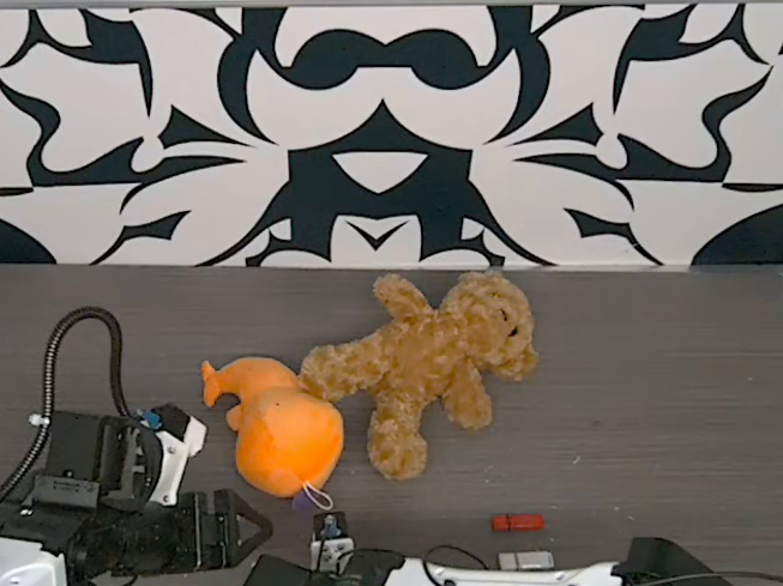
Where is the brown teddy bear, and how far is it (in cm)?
(449, 348), 106.1 cm
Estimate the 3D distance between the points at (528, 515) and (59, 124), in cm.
71.4
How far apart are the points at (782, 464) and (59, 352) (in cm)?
80.7
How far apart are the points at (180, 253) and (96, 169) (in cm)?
16.4
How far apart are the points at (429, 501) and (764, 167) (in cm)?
61.4
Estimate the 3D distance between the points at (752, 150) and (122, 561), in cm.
90.2
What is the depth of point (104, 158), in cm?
112.8
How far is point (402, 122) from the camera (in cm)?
109.8
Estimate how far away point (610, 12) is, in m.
0.98
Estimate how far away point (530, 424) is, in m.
1.08
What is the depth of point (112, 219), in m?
1.20
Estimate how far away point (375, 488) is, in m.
1.00
